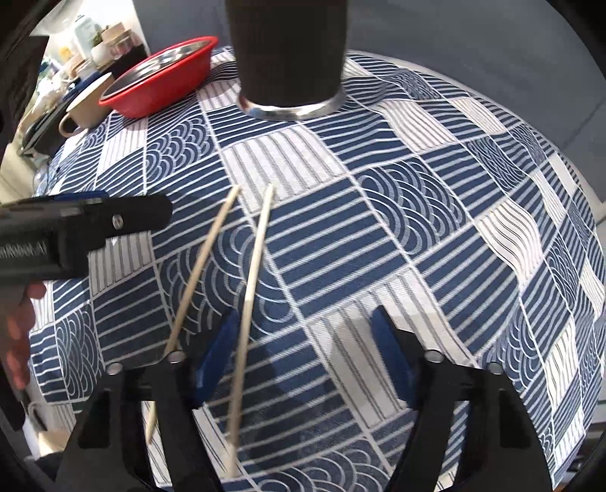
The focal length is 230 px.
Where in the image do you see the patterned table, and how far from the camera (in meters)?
(436,235), 0.141 meters

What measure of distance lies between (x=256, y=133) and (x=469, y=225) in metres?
0.192

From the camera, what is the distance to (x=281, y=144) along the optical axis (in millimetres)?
175

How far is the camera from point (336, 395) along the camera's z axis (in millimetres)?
107

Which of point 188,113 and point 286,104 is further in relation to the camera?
point 188,113

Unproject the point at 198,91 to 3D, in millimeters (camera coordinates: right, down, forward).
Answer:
(-131, -205, 224)

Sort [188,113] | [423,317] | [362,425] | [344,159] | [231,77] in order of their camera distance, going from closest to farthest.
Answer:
[362,425] < [423,317] < [344,159] < [188,113] < [231,77]

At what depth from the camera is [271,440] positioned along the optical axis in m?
0.097

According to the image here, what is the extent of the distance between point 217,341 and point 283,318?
4.7 centimetres

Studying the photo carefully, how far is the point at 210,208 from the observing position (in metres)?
0.153

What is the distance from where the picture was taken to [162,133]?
7.73 inches

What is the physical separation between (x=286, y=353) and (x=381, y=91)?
28.1cm

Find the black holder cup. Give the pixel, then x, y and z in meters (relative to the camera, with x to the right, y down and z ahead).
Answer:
[290, 57], at (-0.009, -0.154, 0.136)

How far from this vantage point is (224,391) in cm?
10.8

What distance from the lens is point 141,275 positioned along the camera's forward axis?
5.32 inches

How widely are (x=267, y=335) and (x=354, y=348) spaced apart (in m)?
0.048

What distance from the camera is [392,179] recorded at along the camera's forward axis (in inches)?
6.27

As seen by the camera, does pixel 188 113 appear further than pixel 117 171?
Yes

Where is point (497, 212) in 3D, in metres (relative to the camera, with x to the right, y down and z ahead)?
(0.172, -0.035, 0.148)
